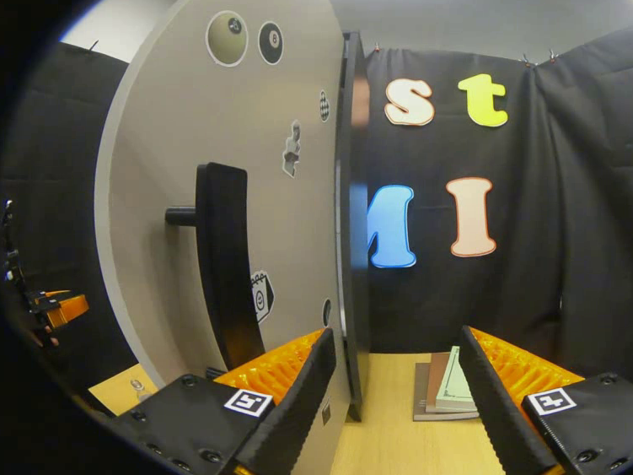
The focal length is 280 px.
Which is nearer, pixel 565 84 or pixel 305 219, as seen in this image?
pixel 305 219

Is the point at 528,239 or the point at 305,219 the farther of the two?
the point at 528,239

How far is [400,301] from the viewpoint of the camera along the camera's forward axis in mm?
847

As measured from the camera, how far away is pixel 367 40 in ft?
2.89

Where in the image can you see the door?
(210, 187)

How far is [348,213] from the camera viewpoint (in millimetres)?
401

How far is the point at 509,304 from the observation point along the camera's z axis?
716 millimetres

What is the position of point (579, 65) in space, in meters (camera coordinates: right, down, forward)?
(0.863, -0.711, 0.406)

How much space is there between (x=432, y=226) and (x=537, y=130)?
0.58m

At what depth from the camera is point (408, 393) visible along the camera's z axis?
58.6cm

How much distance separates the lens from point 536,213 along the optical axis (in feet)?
2.17

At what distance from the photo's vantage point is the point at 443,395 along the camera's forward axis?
44.5cm

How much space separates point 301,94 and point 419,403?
735 mm

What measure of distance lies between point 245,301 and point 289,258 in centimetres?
12.9

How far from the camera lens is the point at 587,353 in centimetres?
45.5

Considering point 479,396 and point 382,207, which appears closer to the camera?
point 479,396

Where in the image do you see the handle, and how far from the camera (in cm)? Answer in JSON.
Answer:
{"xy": [224, 264], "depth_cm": 13.4}

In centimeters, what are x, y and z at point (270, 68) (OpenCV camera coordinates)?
(-5.5, -16.9, 20.1)

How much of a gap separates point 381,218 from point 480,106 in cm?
61.2
